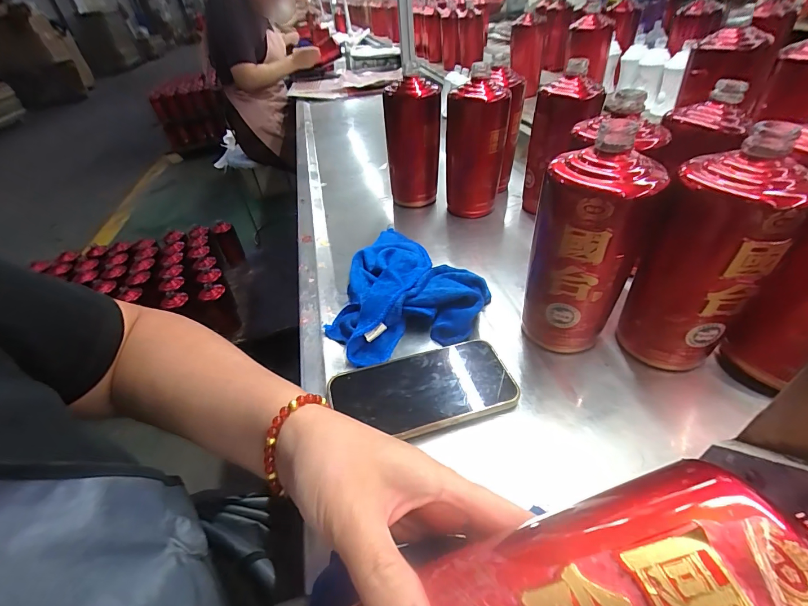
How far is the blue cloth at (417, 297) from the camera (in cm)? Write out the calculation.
Edges: (350, 263), (474, 330)
Physical span parallel to the image plane ≈ 16.8 cm
Span in pixels = √((474 − 350)² + (330 − 263)²) = 141 px
Focal length ≈ 370 px
Distance from the camera = focal length × physical span / span in pixels = 370 × 16.8 / 141 = 44.1 cm
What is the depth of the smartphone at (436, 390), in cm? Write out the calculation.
Edges: (334, 409), (504, 366)
Physical span parallel to the image plane ≈ 15.6 cm
Span in pixels = √((504 − 334)² + (409 − 366)²) = 175 px
Distance from the camera = focal length × physical span / span in pixels = 370 × 15.6 / 175 = 33.0 cm
